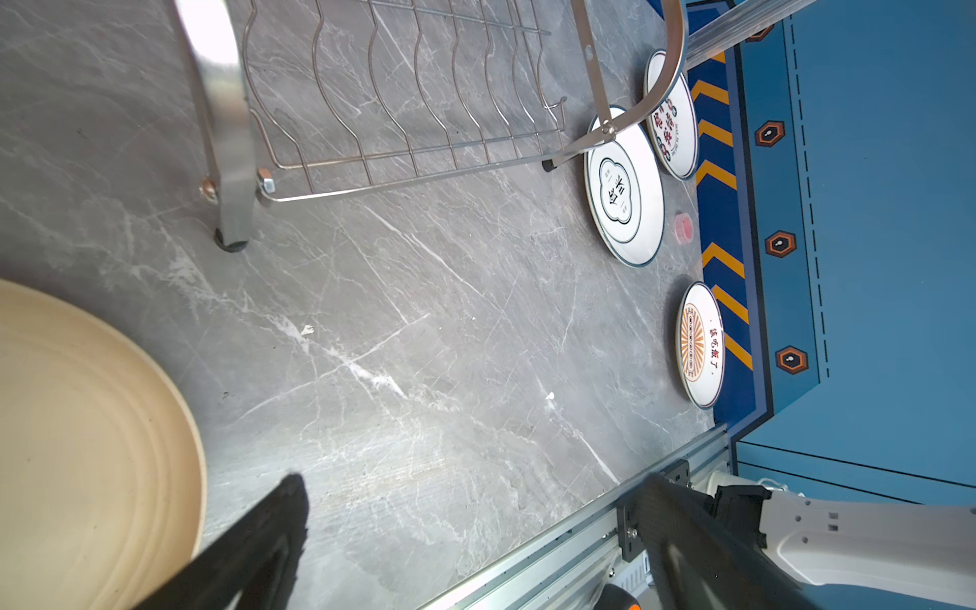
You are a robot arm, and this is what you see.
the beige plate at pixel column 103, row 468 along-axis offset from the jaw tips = 2.1 inches
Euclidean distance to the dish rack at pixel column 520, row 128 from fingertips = 13.8 inches
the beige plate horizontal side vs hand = left
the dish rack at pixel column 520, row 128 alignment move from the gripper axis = 2.0 inches right and 3.0 inches up
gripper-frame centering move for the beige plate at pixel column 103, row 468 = 7.0 inches left and 2.1 inches down
